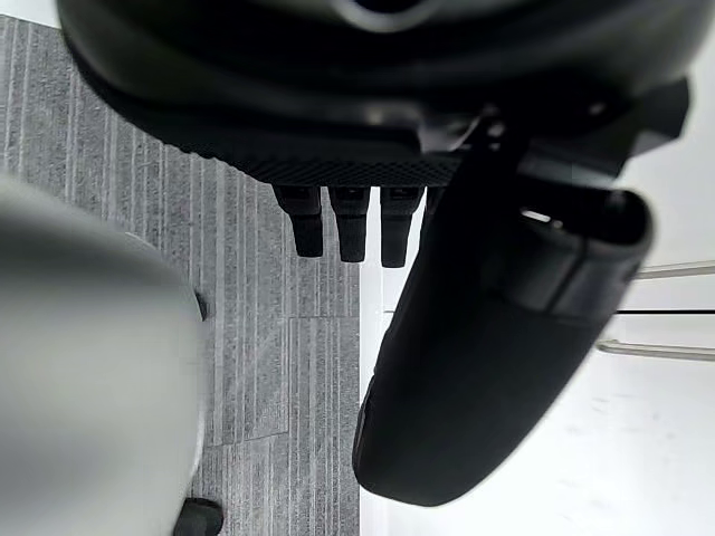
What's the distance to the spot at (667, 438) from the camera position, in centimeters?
~26.8 cm.

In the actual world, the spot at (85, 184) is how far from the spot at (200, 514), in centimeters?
~54.7 cm.

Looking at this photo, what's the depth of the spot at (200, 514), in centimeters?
~53.8 cm.

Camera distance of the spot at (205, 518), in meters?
~0.540 m.

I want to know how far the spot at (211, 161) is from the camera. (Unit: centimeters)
~59.2 cm.

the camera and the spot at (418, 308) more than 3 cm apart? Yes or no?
Yes.

